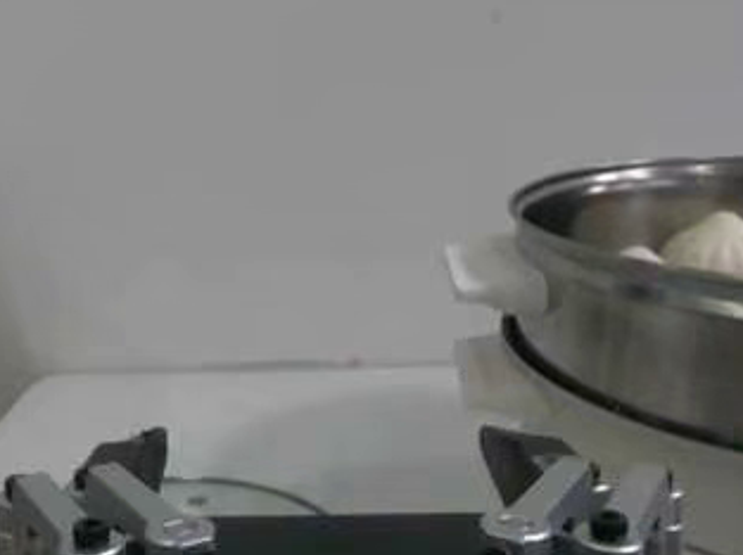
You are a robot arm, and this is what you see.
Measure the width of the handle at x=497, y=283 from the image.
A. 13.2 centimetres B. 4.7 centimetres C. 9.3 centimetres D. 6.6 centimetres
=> B.
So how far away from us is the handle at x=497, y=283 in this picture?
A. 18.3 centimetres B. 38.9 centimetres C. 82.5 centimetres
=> B.
